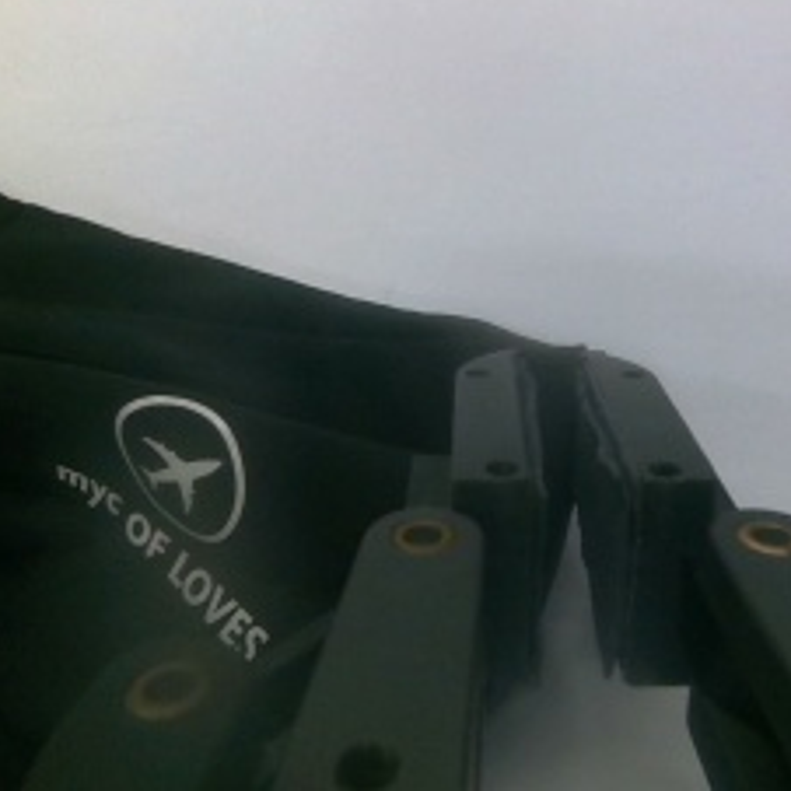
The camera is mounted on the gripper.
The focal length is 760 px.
[INFO] the white logo at (x=190, y=484) camera range: 11 centimeters
[INFO] the black cloth observed depth: 12 centimeters
